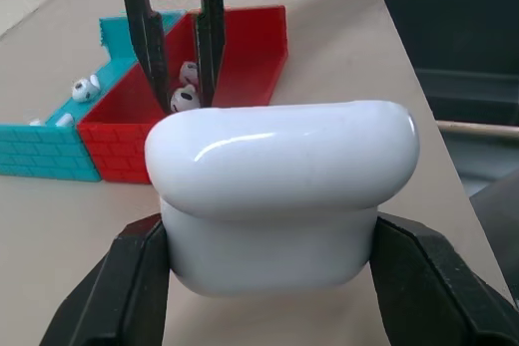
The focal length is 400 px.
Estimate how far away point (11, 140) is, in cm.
19.6
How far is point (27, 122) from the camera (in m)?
0.259
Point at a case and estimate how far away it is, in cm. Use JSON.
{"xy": [280, 193], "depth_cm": 7.1}
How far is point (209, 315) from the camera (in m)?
0.128
